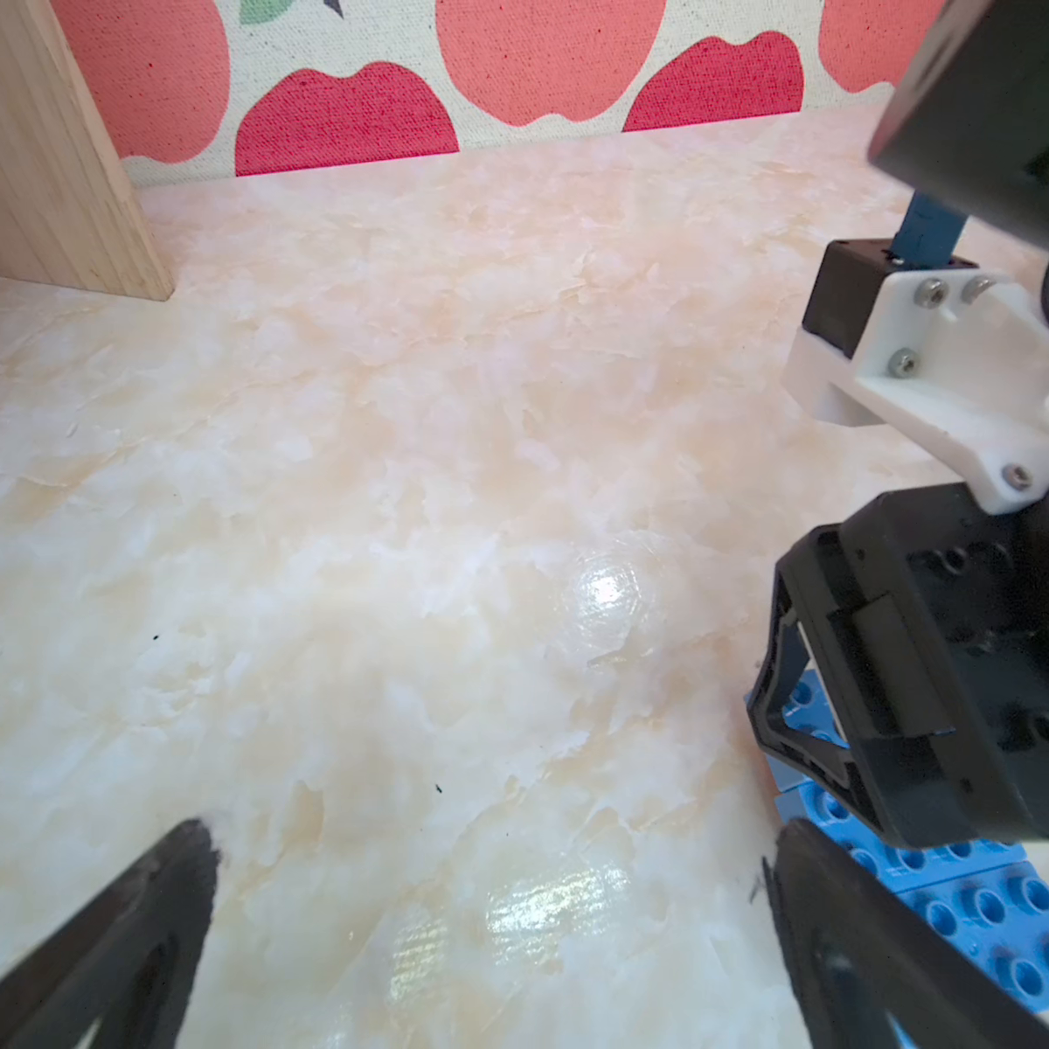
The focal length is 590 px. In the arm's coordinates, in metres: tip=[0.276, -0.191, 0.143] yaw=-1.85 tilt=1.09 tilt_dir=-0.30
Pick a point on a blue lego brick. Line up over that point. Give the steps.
Blue lego brick: pixel (995, 912)
Going straight down, the gripper lands at: (482, 905)
Gap right in the image ≈ 0.143 m
Gap up in the image ≈ -0.005 m
Image right, in the arm's axes = (cos(yaw), sin(yaw)) = (cos(-1.85), sin(-1.85)) = (-0.276, -0.961)
Image up, in the arm's axes = (-sin(yaw), cos(yaw)) = (0.961, -0.276)
Move = gap right · image right + gap up · image up = 0.143 · (-0.276, -0.961) + (-0.005) · (0.961, -0.276) = (-0.044, -0.136) m
Goal = tip + move = (0.276, -0.191) + (-0.044, -0.136) = (0.232, -0.327) m
Distance to move = √((-0.044)² + (-0.136)²) = 0.143 m
Already lined up (within 0.02 m)? 0.143 ≥ 0.02, so no
